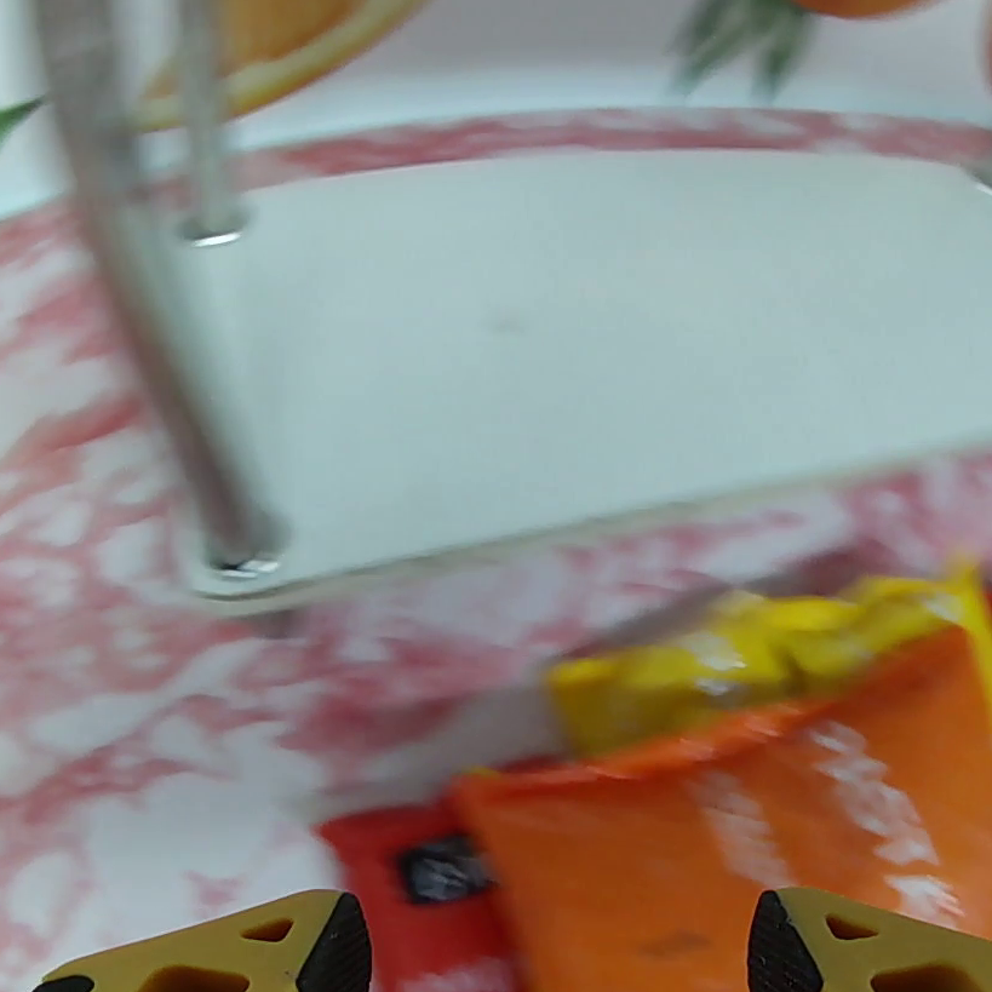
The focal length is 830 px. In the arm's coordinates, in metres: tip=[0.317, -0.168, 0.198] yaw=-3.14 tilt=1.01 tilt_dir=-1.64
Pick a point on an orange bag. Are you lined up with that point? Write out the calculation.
Orange bag: pixel (634, 863)
Where the gripper would land if it went straight down: (456, 937)
Error right in the image ≈ 0.045 m
Error up in the image ≈ 0.019 m
Image right, in the arm's axes = (cos(yaw), sin(yaw)) = (cos(-3.14), sin(-3.14)) = (-1.000, -0.002)
Image up, in the arm's axes = (-sin(yaw), cos(yaw)) = (0.002, -1.000)
Move = error right × image right + error up × image up = 0.045 × (-1.000, -0.002) + 0.019 × (0.002, -1.000) = (-0.045, -0.019) m
Goal = tip + move = (0.317, -0.168) + (-0.045, -0.019) = (0.272, -0.187) m
Length of the move = √((-0.045)² + (-0.019)²) = 0.049 m
Lined up (within 0.02 m)? 0.049 ≥ 0.02, so no
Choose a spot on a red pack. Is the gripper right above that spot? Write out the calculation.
Red pack: pixel (446, 967)
Where the gripper would land if it went straight down: (456, 937)
Error right in the image ≈ -0.003 m
Error up in the image ≈ -0.010 m
Image right, in the arm's axes = (cos(yaw), sin(yaw)) = (cos(-3.14), sin(-3.14)) = (-1.000, -0.002)
Image up, in the arm's axes = (-sin(yaw), cos(yaw)) = (0.002, -1.000)
Move = error right × image right + error up × image up = -0.003 × (-1.000, -0.002) + (-0.010) × (0.002, -1.000) = (0.003, 0.010) m
Goal = tip + move = (0.317, -0.168) + (0.003, 0.010) = (0.320, -0.158) m
Length of the move = √(0.003² + 0.010²) = 0.010 m
Lined up (within 0.02 m)? 0.010 < 0.02, so yes
